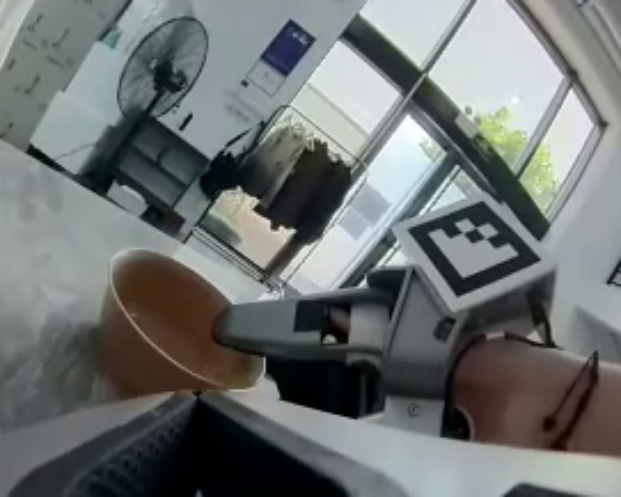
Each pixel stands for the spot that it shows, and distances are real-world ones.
Q1. How far off is the spot at (505, 337) from the spot at (216, 90)? Round it.
A1. 3.2m

Q2. The spot at (216, 90): more than 5m from the lens or not?
A2. No

Q3. distance from camera to the spot at (250, 182)? Round it.
A3. 3.1m

Q4. Camera-to-spot at (296, 106) range? Round it.
A4. 3.3m

Q5. How far away from the viewer does the spot at (42, 12) sit? Round it.
A5. 1.9m

Q6. I'd like to know the distance between the spot at (296, 106) and the spot at (42, 12). Round it.
A6. 2.5m

Q7. closer one? the spot at (342, 129) / the spot at (177, 369)
A7. The spot at (177, 369)

